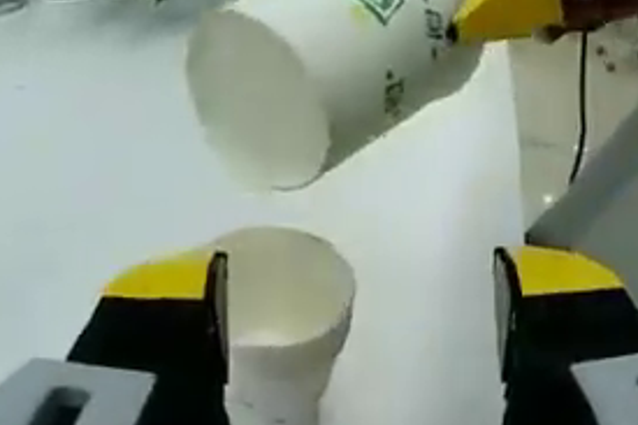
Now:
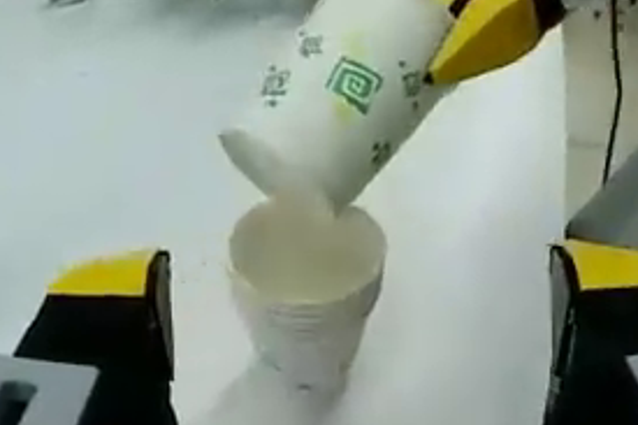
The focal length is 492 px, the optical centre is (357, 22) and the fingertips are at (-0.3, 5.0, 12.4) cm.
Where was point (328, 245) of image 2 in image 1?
[293, 282]
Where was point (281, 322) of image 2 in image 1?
[250, 361]
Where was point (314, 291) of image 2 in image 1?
[283, 332]
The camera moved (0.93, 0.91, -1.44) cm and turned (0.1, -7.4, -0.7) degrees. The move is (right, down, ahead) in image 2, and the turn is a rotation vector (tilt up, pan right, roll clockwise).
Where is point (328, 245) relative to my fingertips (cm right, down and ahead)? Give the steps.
Match in image 1: (293, 282)
Lens distortion: too large to triangulate
Depth by eye: about 21.6 cm
Right of the camera: about -1.4 cm
Down from the camera: about 10.5 cm
From the fingertips = (right, down, depth) - fingertips = (-1.4, 10.5, 21.6) - (-0.3, 5.0, 12.4) = (-1.1, 5.5, 9.2) cm
If I closed now, would that point be between the fingertips? no
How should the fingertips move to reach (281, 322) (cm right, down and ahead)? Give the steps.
Match in image 1: (250, 361)
Lens distortion: too large to triangulate
Depth by eye: about 18.2 cm
Right of the camera: about -3.3 cm
Down from the camera: about 12.9 cm
From the fingertips = (right, down, depth) - fingertips = (-3.3, 12.9, 18.2) - (-0.3, 5.0, 12.4) = (-3.0, 7.9, 5.8) cm
If I closed now, would that point be between the fingertips? no
